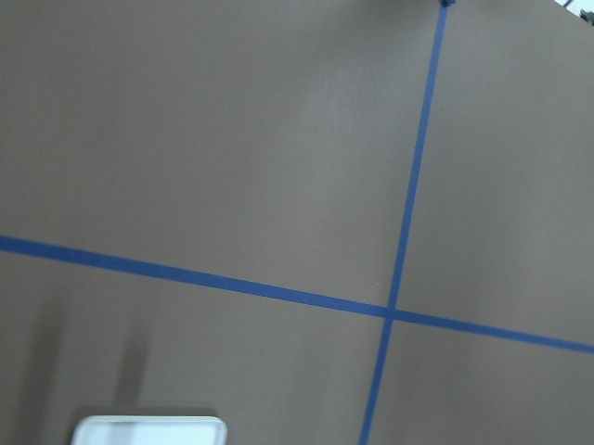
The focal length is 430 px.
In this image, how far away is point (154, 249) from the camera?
0.322 metres

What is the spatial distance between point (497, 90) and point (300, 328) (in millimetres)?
340

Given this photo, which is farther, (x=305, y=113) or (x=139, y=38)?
(x=305, y=113)

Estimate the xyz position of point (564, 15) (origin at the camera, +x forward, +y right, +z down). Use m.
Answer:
(0.529, 0.330, -0.260)

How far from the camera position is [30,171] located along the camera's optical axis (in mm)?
287

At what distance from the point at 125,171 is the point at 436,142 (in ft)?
0.979

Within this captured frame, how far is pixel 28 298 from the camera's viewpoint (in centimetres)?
28.7

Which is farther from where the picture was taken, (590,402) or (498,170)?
(590,402)

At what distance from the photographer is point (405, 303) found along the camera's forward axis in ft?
1.387

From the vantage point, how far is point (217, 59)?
1.124 ft

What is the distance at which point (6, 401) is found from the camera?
0.923 ft

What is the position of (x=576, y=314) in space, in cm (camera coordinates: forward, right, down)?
(53.8, 35.0, 11.2)

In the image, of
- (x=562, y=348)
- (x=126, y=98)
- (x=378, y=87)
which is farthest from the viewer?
(x=562, y=348)

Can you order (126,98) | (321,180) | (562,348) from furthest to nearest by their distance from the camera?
1. (562,348)
2. (321,180)
3. (126,98)

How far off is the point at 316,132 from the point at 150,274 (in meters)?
0.183

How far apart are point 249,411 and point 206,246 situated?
141 mm

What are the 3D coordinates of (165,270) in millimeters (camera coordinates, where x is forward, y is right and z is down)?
(325, -99, 34)

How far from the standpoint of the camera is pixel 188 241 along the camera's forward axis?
1.092ft

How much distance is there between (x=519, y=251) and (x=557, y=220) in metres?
0.077

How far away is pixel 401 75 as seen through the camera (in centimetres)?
42.1

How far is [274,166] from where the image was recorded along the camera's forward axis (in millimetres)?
363

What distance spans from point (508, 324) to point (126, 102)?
1.468 ft

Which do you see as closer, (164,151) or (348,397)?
(164,151)
